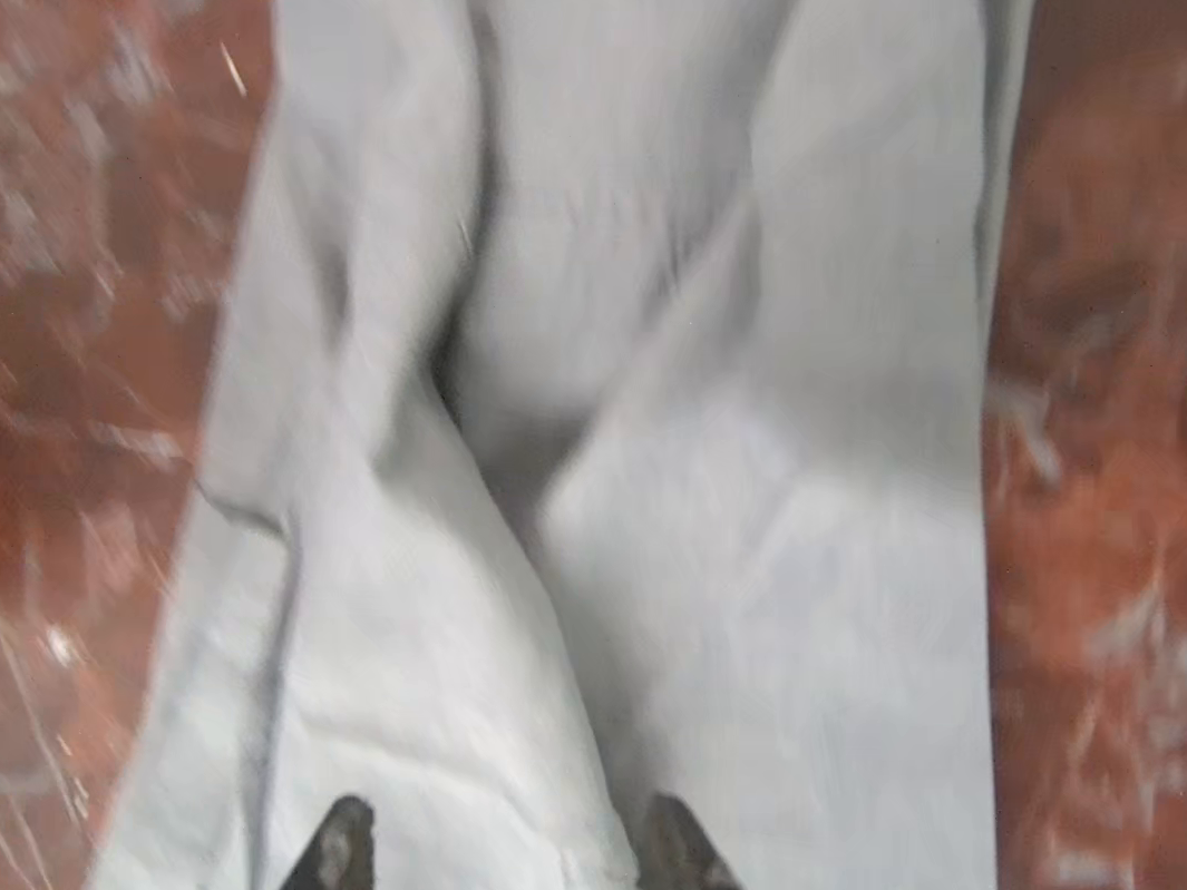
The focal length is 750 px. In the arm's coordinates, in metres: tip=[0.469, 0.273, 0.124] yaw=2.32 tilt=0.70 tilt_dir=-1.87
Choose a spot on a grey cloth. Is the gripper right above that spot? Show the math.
Grey cloth: pixel (580, 558)
Spot straight below the gripper: (655, 659)
Gap right in the image ≈ -0.015 m
Gap up in the image ≈ 0.025 m
Image right, in the arm's axes = (cos(yaw), sin(yaw)) = (cos(2.32), sin(2.32)) = (-0.681, 0.732)
Image up, in the arm's axes = (-sin(yaw), cos(yaw)) = (-0.732, -0.681)
Move = gap right × image right + gap up × image up = -0.015 × (-0.681, 0.732) + 0.025 × (-0.732, -0.681) = (-0.008, -0.028) m
New position = tip + move = (0.469, 0.273) + (-0.008, -0.028) = (0.461, 0.245) m
Length of the move = √((-0.008)² + (-0.028)²) = 0.029 m
Lined up (within 0.02 m)? 0.029 ≥ 0.02, so no
